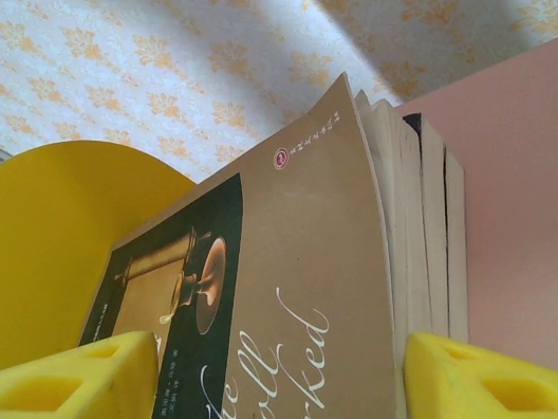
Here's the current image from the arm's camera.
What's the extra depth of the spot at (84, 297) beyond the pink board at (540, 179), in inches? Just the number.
4.2

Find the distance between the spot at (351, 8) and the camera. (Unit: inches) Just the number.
14.8

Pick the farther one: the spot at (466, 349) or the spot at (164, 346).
spot at (164, 346)

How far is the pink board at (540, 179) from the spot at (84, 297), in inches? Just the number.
9.6

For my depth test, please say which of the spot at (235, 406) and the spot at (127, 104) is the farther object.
spot at (127, 104)

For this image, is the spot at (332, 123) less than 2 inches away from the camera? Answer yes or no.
No.

